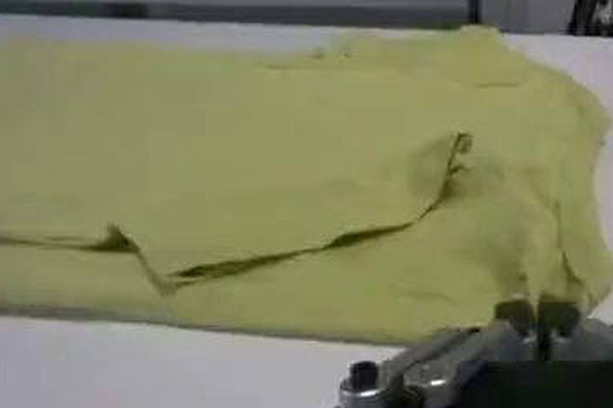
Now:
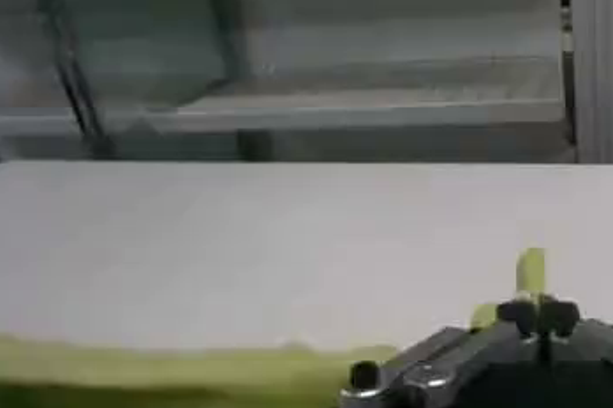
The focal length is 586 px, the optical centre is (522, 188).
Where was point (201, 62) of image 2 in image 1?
out of view
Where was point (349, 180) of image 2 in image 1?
[218, 38]
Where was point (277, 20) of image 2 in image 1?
out of view
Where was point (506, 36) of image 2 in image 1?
out of view
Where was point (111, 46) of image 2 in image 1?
out of view
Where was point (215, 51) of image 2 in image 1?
out of view
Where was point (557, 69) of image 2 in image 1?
out of view
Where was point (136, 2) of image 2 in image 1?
out of view
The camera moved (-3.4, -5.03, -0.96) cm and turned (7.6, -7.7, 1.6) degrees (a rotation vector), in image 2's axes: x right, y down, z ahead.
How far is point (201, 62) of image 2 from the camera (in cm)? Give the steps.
In image 1: out of view, so can't triangulate
Depth ≈ 139.5 cm
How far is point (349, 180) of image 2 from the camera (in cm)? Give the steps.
In image 1: (218, 38)
Lens distortion: small
Without the rotation = (218, 38) rotated by (-7.6, 7.7, -1.6) degrees = (315, 131)
Parallax in y = 131 − 180 = -49 px
Pixels from centre = 131 − 188 = -57 px
Depth = (focal length × move down − pixels from centre × move ahead) ÷ parallax = (586 × (-5.03) − (-57) × (-0.96)) ÷ (-49) = (-2947.58 − 54.72) ÷ (-49) = -3002.3 ÷ (-49) = 61.3 cm
